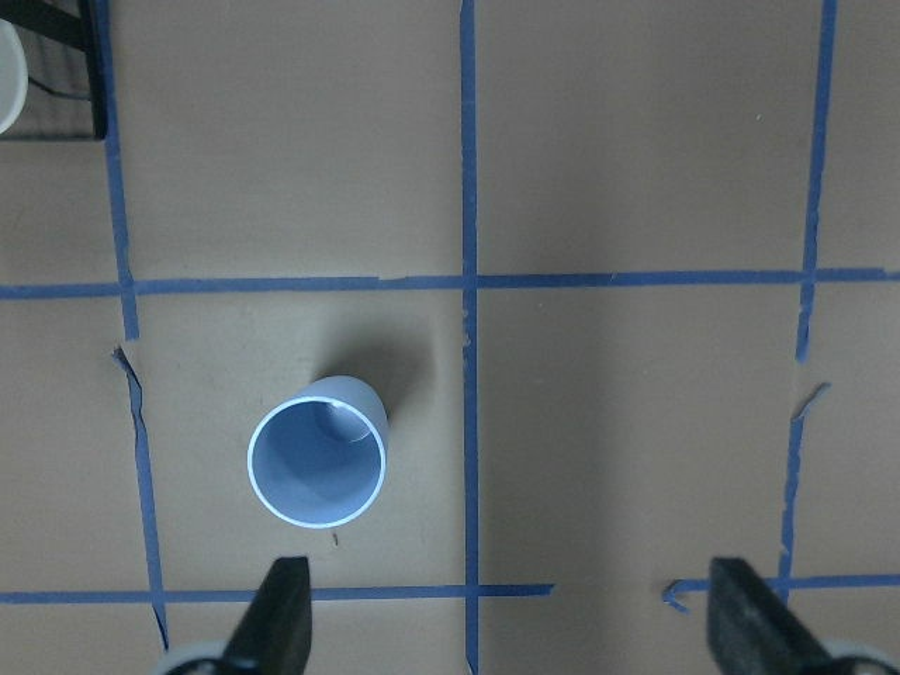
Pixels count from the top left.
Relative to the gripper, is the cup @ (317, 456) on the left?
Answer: yes
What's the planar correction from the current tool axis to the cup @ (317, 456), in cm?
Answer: left 10.2 and down 4.7
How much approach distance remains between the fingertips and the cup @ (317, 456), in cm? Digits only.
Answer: 26.2
